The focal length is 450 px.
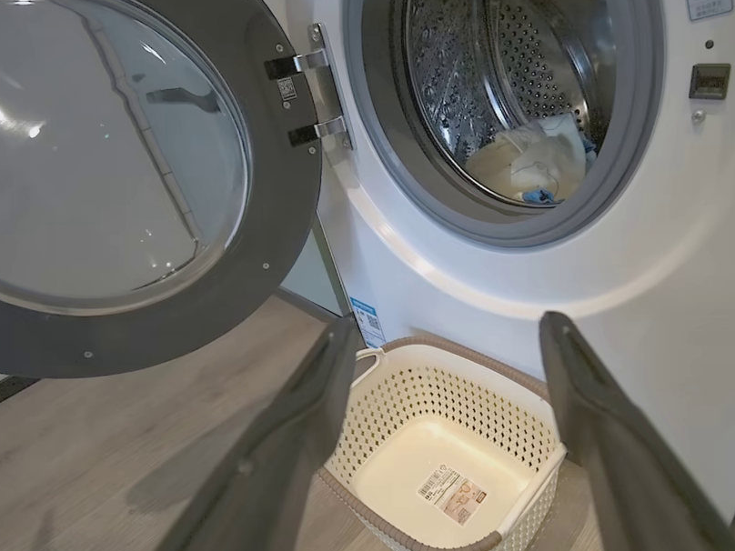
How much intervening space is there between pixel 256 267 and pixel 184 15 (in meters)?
0.264

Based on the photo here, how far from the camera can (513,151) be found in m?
0.594

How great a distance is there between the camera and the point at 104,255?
489 millimetres

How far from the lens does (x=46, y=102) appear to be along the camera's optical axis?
425 millimetres

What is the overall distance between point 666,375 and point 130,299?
538 millimetres

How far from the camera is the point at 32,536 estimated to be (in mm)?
727

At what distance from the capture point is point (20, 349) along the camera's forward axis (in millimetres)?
478

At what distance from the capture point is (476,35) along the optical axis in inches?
25.10

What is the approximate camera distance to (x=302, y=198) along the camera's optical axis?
1.816 feet

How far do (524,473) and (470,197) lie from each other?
1.186ft

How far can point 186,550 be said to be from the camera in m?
0.061

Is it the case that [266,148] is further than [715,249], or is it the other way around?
[266,148]

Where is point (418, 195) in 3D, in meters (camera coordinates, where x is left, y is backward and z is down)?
(-0.059, -0.513, -0.092)

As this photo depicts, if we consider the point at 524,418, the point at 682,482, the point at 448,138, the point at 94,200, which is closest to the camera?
the point at 682,482

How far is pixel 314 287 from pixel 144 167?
1.375 ft

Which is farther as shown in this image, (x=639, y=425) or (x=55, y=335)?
(x=55, y=335)

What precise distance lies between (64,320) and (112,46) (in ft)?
0.863

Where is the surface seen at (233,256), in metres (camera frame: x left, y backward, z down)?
(0.149, -0.538, -0.021)

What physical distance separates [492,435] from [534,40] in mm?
587

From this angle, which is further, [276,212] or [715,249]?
[276,212]

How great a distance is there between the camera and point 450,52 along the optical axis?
2.084 ft

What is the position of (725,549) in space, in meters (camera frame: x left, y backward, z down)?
(-0.046, -0.049, 0.036)

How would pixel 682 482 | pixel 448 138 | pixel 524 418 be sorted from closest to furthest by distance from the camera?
1. pixel 682 482
2. pixel 524 418
3. pixel 448 138
